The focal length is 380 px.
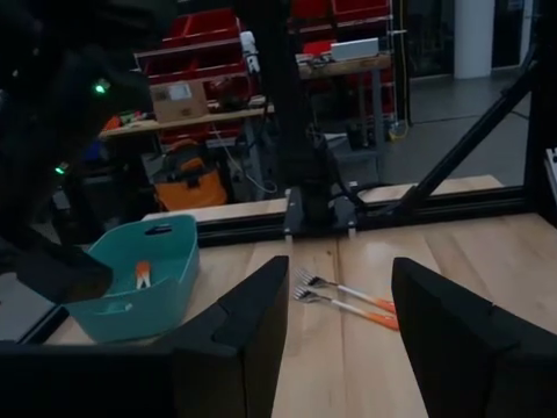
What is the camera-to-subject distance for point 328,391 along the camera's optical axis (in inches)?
13.99

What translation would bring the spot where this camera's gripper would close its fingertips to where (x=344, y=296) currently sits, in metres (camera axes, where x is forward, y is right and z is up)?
(0.373, 0.065, -0.093)

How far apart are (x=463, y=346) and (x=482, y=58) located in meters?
6.019

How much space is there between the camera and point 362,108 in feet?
10.236

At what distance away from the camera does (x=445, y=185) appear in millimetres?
722

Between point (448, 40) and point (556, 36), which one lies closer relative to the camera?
point (556, 36)

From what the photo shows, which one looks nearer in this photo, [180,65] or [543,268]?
[543,268]

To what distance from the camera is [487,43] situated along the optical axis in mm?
4854

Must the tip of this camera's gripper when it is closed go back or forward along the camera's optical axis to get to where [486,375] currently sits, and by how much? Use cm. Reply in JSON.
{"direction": "back", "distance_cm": 5.0}

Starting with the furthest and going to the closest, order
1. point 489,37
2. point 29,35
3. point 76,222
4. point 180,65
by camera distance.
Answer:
point 489,37 > point 180,65 > point 76,222 > point 29,35

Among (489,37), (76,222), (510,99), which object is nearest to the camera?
(510,99)

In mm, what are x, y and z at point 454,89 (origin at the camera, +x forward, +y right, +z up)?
(5000, 2437, 1652)

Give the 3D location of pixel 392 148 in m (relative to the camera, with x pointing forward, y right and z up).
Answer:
(3.562, 1.110, 0.591)

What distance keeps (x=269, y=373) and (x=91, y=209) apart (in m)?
3.103

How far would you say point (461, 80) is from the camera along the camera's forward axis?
17.314 feet

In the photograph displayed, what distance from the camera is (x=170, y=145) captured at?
3.387m

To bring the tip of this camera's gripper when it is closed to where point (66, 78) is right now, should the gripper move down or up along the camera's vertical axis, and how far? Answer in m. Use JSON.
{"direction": "up", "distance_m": 0.099}

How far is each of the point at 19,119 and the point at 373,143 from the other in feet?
10.623

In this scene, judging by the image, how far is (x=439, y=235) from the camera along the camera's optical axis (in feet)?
1.882

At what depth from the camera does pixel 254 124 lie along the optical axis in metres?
3.052

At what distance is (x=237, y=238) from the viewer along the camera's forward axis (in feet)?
2.193

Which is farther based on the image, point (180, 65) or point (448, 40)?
point (448, 40)

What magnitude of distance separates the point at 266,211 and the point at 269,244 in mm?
124

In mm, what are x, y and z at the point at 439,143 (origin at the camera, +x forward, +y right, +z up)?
(3479, 1543, 631)

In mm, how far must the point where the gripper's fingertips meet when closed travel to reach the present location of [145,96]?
234

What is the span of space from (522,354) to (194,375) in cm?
4.7

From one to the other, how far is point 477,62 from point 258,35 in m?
5.608
